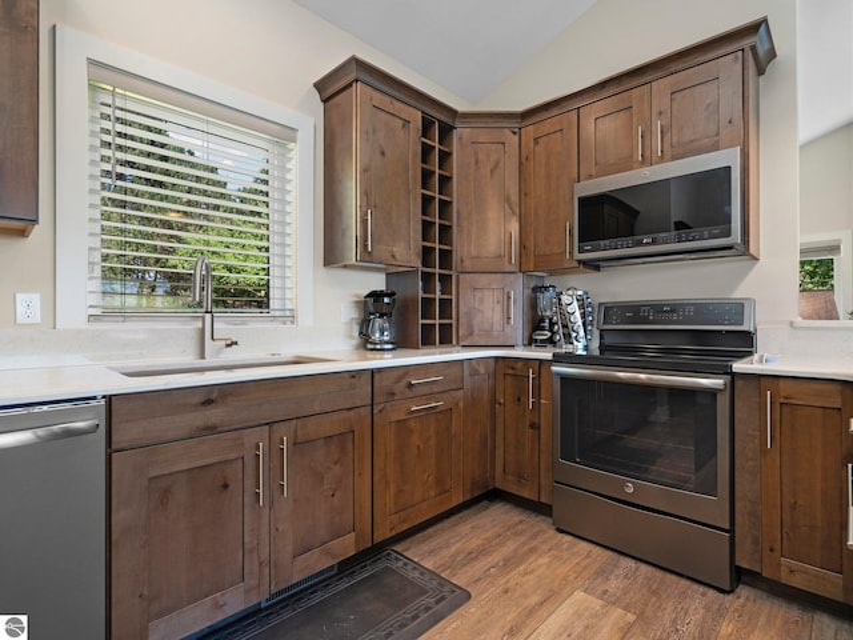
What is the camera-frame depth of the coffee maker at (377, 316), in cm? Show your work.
Edges: (377, 290), (377, 350)
Physical size across the view ≈ 35.3 cm
Size in pixels = 350 - 290 = 60 px
Focal length ≈ 460 px
Distance from the camera = focal length × physical size / size in pixels = 460 × 35.3 / 60 = 270.6 cm
